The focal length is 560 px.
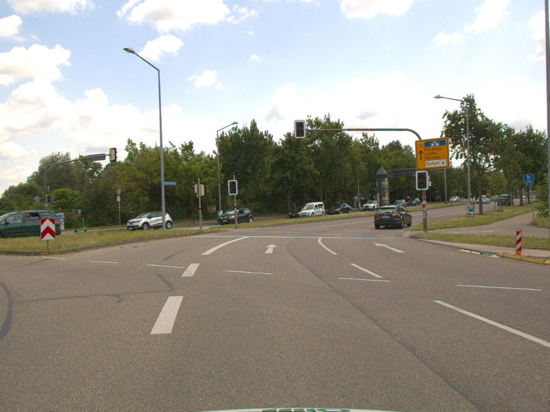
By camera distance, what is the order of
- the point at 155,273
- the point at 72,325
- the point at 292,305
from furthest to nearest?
the point at 155,273 > the point at 292,305 > the point at 72,325

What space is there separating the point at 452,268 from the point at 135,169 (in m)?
44.9

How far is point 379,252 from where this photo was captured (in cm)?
1725

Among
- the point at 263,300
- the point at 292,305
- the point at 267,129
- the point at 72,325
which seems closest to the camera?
the point at 72,325

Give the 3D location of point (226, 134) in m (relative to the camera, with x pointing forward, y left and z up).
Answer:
(67.69, 5.92, 8.37)

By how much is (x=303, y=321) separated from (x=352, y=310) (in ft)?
3.38

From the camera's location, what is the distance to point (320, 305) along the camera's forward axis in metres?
8.44

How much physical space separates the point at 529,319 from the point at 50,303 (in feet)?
23.9

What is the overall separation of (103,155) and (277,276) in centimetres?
3221

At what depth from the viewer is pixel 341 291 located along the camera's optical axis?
973 centimetres

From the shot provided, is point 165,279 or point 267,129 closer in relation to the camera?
point 165,279

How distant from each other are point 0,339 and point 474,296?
6.84m

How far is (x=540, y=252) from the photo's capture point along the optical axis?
51.5 feet

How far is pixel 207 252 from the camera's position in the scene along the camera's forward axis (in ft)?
62.9

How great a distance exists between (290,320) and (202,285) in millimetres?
3887

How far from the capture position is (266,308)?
8190 millimetres

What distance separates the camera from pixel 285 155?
71307mm

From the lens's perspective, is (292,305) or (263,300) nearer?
(292,305)

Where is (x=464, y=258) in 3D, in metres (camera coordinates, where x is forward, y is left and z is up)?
(15.05, -5.13, -1.35)

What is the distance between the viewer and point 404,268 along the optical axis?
1292 cm

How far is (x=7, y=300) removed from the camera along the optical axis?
31.2 feet

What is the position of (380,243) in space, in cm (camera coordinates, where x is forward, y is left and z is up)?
(2101, -398, -134)
